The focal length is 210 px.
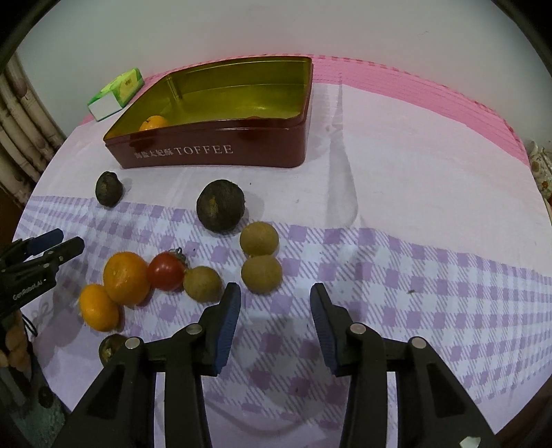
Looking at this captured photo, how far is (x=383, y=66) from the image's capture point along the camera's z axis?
0.287 m

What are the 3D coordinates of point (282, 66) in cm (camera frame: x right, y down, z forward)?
(1.2, -23.5, 22.9)

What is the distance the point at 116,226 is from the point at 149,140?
9.5 centimetres

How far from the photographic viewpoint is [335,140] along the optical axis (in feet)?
0.640

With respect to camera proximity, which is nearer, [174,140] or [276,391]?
[276,391]

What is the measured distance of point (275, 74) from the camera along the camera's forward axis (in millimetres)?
243

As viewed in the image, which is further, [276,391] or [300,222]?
[300,222]

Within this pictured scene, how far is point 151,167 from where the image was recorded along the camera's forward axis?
0.679ft

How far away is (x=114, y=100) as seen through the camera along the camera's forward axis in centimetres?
29.5

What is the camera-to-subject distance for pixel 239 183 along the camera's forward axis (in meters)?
0.181

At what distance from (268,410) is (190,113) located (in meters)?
0.340

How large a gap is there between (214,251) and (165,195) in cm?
8.4

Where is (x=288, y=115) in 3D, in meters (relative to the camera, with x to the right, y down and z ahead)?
(0.017, -0.138, 0.220)

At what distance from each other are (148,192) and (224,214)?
0.111 m

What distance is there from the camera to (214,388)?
0.366 ft

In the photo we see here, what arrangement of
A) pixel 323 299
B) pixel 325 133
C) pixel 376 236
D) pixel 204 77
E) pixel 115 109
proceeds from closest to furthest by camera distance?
1. pixel 323 299
2. pixel 376 236
3. pixel 325 133
4. pixel 204 77
5. pixel 115 109

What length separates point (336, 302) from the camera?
0.414 feet
